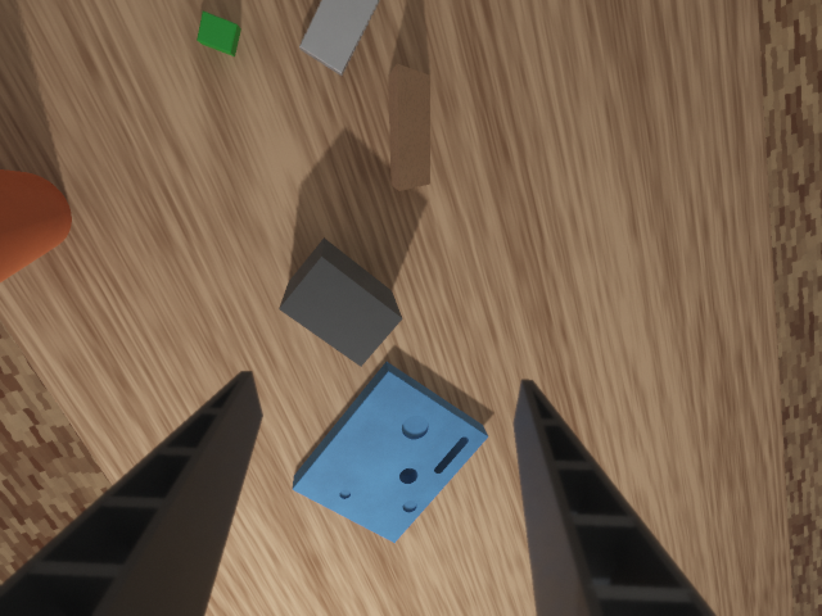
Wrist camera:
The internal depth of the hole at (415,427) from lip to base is 0.005 m.
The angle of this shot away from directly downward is 20°.
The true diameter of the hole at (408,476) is 0.018 m.
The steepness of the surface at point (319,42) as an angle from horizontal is 0°.
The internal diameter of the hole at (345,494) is 0.011 m.
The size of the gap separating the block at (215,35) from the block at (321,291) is 0.144 m.
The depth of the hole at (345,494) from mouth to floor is 0.003 m.
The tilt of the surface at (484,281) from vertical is 90°.
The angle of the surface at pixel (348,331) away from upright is 90°.
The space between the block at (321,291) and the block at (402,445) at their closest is 0.039 m.
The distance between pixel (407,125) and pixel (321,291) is 0.133 m.
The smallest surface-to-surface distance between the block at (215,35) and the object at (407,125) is 0.108 m.
